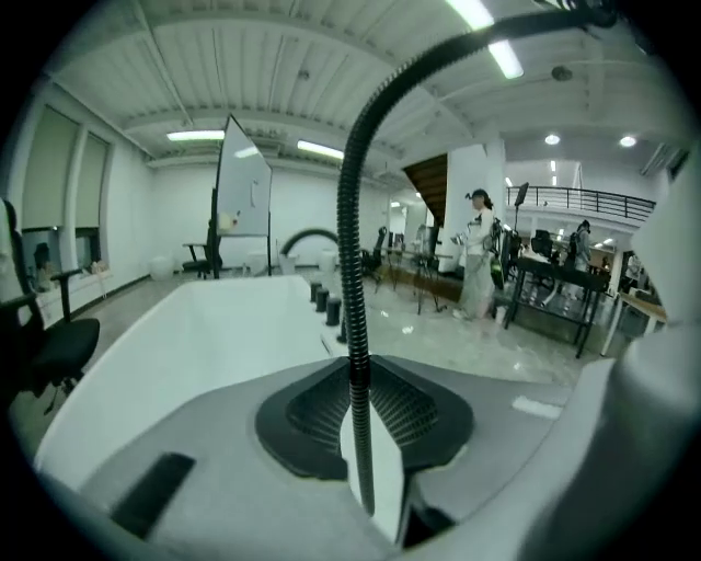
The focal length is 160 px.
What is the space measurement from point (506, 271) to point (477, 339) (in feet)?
7.853

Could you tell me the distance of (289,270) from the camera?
3.610 m

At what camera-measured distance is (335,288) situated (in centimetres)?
284.8

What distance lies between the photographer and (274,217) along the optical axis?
3.702 meters

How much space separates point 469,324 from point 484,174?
7.740 feet

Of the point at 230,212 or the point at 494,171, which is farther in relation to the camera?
the point at 494,171

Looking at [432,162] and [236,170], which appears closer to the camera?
[236,170]

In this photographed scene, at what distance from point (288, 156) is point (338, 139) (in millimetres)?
1658

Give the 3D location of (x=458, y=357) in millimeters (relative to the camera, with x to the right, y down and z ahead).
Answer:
(860, 673, 1185)

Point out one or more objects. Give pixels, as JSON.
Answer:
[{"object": "hose", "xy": [354, 253]}]

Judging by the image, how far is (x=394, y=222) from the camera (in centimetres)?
506.6

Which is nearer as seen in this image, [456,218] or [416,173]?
[456,218]

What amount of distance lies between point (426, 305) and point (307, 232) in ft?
7.572

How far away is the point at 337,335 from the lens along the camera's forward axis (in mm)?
450

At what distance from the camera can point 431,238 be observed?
13.330 ft

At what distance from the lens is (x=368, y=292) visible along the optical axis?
278.5 centimetres

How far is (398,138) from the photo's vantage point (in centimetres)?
266.8

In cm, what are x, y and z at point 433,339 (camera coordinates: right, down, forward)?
(74.7, 59.3, 146.4)
